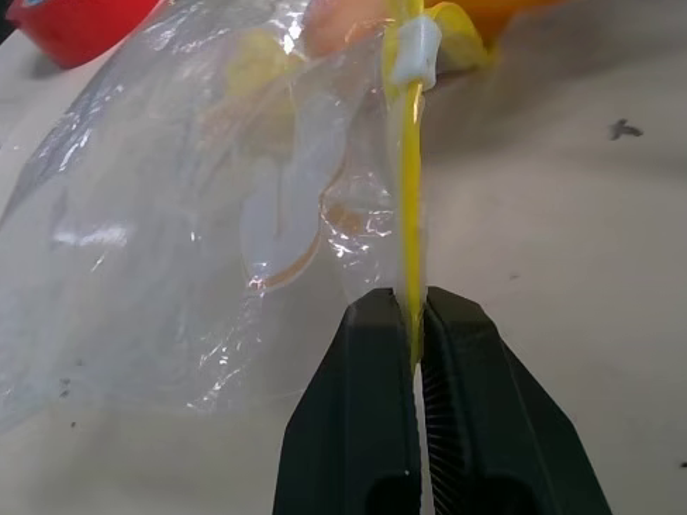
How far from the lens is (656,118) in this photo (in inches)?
5.30

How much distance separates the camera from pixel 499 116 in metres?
0.161

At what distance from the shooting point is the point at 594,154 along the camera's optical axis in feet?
0.452

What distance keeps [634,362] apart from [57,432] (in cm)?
16.4

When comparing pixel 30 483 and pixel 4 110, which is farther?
pixel 4 110

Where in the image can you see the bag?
(185, 211)

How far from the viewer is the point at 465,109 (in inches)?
6.62

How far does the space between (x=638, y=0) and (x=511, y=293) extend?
10.3 cm

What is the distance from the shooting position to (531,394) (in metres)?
0.069

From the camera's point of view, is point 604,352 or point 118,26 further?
point 118,26

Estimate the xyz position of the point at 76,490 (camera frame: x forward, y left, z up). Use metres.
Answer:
(0.157, 0.076, -0.066)

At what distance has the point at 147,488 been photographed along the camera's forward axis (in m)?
0.145

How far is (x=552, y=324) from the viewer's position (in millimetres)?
117

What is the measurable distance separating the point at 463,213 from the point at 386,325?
0.245ft

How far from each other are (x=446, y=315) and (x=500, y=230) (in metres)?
0.064

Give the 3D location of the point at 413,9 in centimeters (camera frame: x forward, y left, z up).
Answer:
(9.6, -1.2, 4.3)

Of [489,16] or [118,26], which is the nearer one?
[489,16]

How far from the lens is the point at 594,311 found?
4.51 inches
